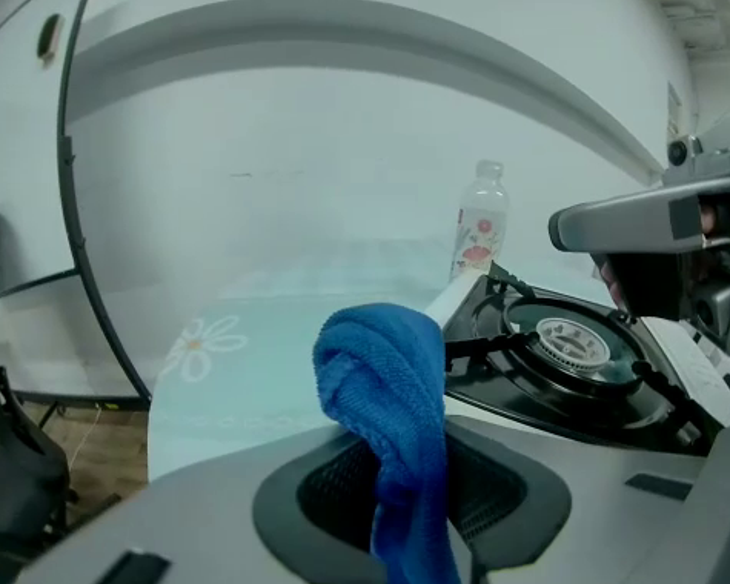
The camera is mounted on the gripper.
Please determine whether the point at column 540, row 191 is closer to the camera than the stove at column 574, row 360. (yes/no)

No

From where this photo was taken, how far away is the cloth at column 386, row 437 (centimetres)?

About 7.2 centimetres.

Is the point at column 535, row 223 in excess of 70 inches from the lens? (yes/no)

No

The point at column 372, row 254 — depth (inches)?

25.9 inches from the camera.

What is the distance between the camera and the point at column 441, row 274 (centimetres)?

Its depth is about 51.4 centimetres.

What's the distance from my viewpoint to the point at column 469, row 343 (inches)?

Estimated at 4.9 inches.

